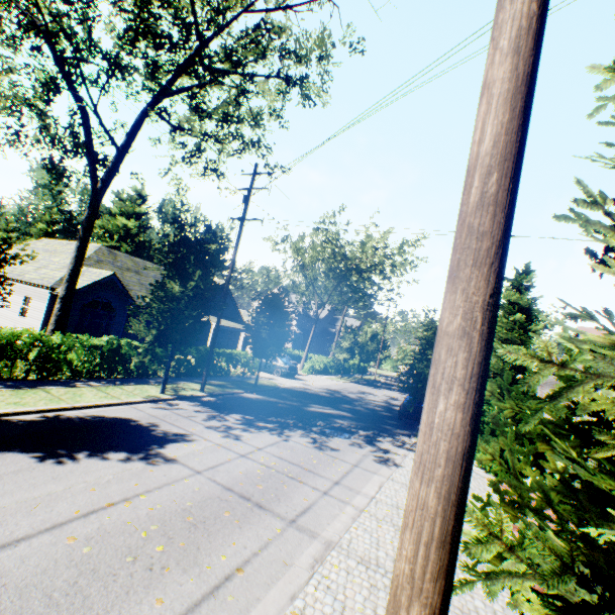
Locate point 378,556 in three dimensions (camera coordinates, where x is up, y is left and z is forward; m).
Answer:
(-4.72, -1.33, 6.06)

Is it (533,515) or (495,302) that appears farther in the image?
(533,515)

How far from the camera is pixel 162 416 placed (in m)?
11.4

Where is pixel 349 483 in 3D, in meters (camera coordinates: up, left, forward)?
(-5.01, -1.20, 9.14)

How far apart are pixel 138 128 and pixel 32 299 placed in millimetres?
14471

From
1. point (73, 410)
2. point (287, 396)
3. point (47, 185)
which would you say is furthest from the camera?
point (47, 185)

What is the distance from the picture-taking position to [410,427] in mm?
18648

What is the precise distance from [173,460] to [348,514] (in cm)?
452

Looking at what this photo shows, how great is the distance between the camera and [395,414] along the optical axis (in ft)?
71.4

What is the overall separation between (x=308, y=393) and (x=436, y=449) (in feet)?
72.2

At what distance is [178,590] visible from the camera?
175 inches

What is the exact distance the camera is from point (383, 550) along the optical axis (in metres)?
6.29

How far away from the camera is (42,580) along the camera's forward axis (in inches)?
164

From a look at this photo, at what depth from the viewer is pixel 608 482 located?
2444mm

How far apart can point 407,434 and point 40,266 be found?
93.5ft

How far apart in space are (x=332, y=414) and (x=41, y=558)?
46.5 ft

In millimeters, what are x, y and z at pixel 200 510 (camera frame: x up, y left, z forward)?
(-4022, 2116, 6372)

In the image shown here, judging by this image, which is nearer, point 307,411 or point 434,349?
point 434,349

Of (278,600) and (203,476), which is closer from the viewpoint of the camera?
(278,600)

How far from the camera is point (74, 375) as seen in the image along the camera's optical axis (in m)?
13.1

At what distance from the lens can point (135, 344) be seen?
51.2 ft

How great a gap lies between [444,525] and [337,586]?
17.6ft

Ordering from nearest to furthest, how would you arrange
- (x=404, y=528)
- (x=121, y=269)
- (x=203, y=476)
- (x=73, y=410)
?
1. (x=404, y=528)
2. (x=203, y=476)
3. (x=73, y=410)
4. (x=121, y=269)
